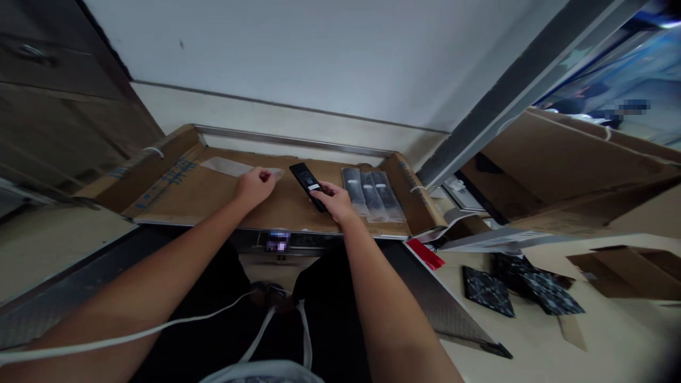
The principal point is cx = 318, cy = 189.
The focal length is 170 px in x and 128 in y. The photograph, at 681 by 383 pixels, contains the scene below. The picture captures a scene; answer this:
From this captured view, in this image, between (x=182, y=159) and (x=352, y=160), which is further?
(x=352, y=160)

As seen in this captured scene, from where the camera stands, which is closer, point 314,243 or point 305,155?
point 305,155

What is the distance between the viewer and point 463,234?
1146 millimetres

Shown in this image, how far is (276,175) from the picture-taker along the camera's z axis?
424 mm

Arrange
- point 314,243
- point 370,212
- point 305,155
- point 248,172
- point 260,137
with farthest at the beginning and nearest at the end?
point 314,243 → point 305,155 → point 260,137 → point 370,212 → point 248,172

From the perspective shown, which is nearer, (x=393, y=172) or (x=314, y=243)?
(x=393, y=172)

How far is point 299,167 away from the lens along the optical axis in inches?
16.19

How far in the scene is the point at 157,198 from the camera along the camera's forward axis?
357mm

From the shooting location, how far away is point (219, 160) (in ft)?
1.51

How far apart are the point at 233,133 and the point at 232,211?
12.89 inches

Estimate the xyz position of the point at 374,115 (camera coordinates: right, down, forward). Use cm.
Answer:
(14.8, -26.3, 44.6)

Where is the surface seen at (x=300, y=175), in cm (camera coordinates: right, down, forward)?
(-4.4, -4.5, 40.1)

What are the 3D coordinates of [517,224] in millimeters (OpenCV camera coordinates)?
(491, 112, 415)

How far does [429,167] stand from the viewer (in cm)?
44.3

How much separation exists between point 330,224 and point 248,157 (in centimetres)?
39.5

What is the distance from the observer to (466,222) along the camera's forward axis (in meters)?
1.12

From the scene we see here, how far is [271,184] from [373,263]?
29.2 cm

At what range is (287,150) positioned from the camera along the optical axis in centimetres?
53.7

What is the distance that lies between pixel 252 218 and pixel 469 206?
0.59 meters

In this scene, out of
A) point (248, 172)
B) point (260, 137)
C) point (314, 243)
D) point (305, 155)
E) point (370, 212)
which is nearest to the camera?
point (248, 172)

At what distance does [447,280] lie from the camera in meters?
1.03

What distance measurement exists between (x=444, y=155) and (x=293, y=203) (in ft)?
1.30

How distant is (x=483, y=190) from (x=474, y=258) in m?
1.16
